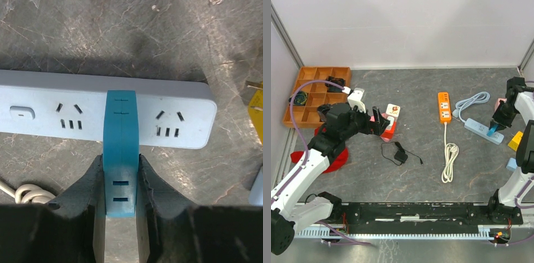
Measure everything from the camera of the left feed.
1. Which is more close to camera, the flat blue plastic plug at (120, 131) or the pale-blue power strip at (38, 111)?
The flat blue plastic plug
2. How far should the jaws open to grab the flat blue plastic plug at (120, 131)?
Around 1.6 centimetres
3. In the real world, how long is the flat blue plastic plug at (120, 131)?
Around 6.9 centimetres
